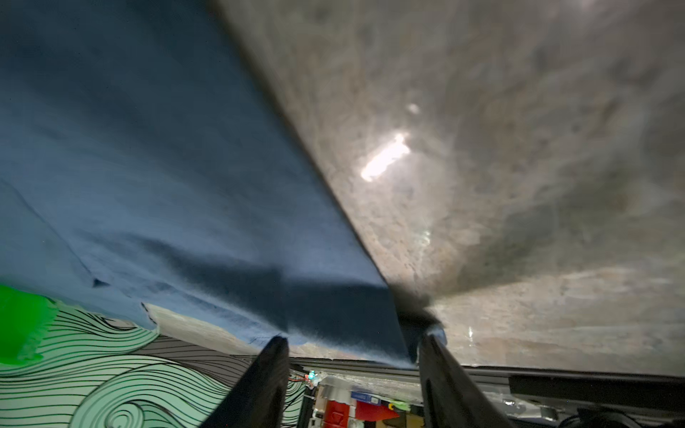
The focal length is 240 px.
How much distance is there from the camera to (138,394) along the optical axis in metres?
0.604

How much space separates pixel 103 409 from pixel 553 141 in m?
0.923

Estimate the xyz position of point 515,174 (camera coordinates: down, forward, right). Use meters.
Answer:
(-0.006, 0.042, 0.029)

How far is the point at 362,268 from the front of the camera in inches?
3.22

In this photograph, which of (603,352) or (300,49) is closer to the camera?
(300,49)

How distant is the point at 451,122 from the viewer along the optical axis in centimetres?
3.9

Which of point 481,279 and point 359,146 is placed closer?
point 359,146

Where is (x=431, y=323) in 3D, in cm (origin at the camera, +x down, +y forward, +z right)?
(4.7, 10.9, 3.8)

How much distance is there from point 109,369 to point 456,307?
86.7 centimetres

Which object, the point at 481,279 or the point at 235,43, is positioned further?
the point at 481,279

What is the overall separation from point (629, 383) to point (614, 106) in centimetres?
15.7

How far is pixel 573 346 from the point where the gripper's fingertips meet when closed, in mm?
92

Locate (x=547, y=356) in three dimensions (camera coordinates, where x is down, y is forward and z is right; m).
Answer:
(0.065, 0.115, 0.096)

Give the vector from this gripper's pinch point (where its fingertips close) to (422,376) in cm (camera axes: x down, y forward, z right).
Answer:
(1.1, 0.2, 2.9)

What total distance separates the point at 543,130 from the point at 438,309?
3.01 inches

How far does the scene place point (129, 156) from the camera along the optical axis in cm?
5.5

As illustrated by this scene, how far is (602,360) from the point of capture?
10.5cm

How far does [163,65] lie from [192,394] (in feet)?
2.875

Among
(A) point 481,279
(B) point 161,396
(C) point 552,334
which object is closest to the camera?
(A) point 481,279

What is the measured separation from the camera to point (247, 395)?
6.6 centimetres

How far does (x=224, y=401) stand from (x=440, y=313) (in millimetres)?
79

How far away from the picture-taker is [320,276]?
0.306 feet

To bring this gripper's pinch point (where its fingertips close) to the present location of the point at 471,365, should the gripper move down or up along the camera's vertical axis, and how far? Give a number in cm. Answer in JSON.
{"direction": "down", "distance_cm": 4.4}

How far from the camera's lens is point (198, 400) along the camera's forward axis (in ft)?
2.153

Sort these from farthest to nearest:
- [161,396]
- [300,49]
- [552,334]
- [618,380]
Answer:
[161,396] > [618,380] > [552,334] > [300,49]

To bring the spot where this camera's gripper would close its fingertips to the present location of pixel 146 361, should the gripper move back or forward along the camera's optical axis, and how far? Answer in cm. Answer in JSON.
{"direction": "forward", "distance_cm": 53.3}

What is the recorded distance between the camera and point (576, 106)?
0.112ft
